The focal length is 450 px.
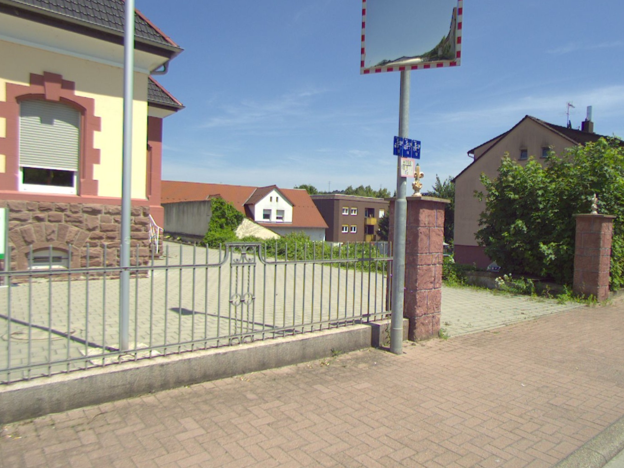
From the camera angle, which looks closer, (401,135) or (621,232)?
(401,135)

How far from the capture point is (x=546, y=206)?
10445mm

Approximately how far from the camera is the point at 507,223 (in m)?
11.5

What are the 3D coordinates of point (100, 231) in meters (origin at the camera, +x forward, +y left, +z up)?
(11.09, 5.06, 0.06)

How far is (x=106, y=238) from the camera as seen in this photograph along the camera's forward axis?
1120 cm

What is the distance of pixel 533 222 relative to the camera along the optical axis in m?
10.7

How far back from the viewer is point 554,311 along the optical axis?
7782mm

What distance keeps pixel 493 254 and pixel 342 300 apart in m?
5.03

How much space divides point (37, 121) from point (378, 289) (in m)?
9.18

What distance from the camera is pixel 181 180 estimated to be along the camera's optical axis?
4542 centimetres

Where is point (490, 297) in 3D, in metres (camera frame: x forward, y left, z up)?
(9.18, -3.68, -1.26)

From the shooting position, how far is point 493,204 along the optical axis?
11.7m

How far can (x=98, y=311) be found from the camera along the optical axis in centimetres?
686

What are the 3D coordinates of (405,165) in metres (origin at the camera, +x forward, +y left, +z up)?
(5.00, -1.05, 0.73)

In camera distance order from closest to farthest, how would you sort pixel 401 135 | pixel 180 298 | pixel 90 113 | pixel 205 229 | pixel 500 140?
pixel 401 135
pixel 180 298
pixel 90 113
pixel 205 229
pixel 500 140

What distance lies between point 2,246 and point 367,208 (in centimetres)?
7024

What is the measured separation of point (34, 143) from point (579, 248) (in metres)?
12.2

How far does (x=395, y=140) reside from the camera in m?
4.89

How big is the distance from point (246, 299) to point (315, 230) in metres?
38.6

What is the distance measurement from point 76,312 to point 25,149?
5.49m

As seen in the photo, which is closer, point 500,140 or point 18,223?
point 18,223

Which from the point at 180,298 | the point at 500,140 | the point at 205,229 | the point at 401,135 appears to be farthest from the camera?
the point at 500,140

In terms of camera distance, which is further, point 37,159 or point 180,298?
point 37,159
